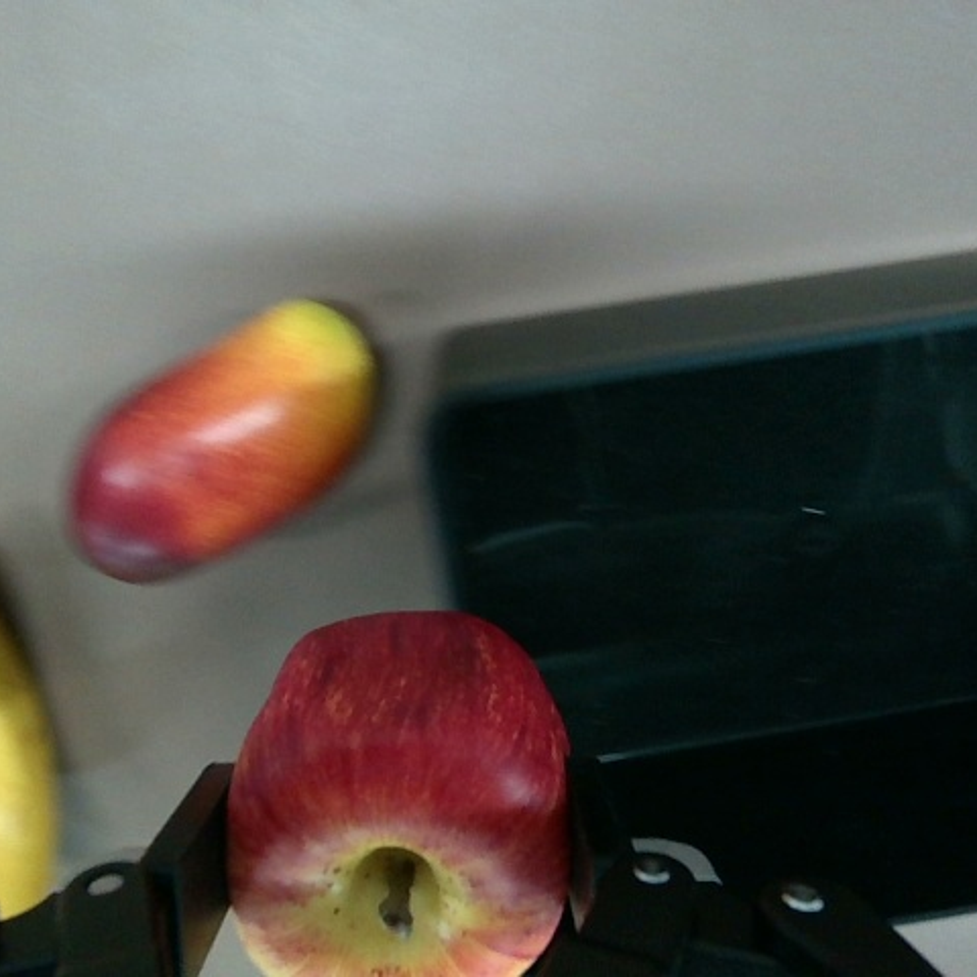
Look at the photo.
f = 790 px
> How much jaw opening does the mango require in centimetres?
6.1 cm.
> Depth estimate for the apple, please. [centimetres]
12.7 cm.
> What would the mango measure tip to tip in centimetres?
11.9 cm.
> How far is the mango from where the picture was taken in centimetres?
24.5 cm.
